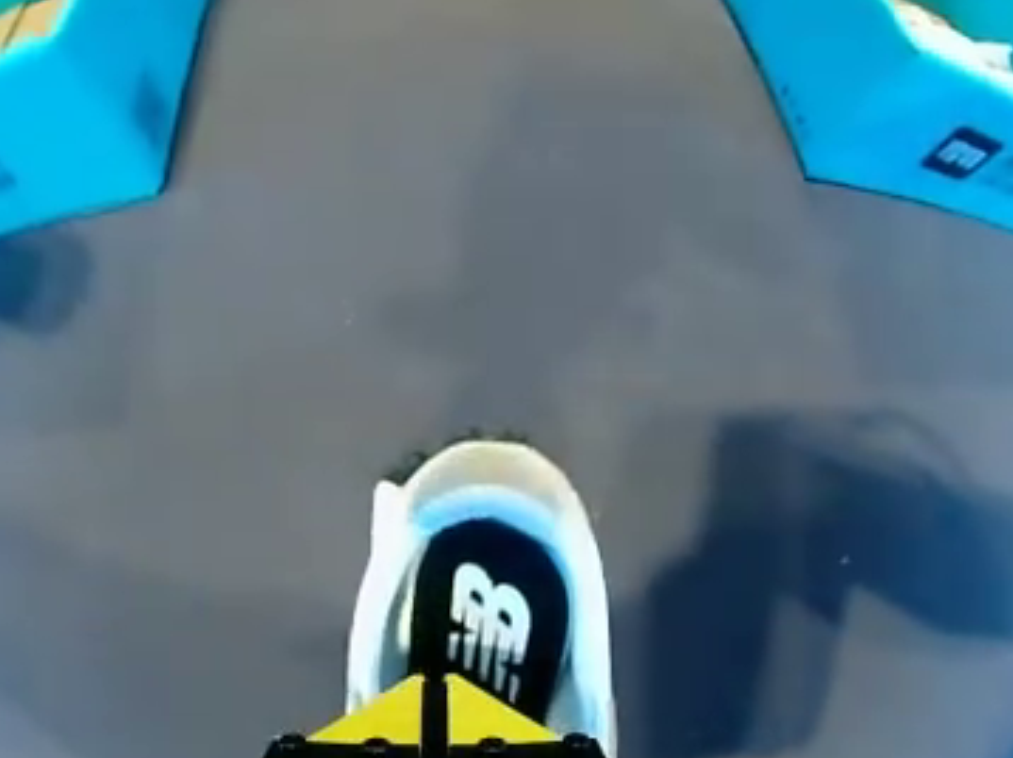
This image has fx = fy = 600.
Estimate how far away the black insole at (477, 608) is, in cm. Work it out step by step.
True span ≈ 5.5 cm
Opposite edges: (415, 590), (566, 635)
Apparent span = √((566 − 415)² + (635 − 590)²) = 158 px
Distance = focal length × true span ÷ apparent span = 600 × 5.5 ÷ 158 = 20.9 cm
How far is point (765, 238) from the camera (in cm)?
30.0
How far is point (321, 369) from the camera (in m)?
0.291
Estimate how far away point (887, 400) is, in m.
0.286
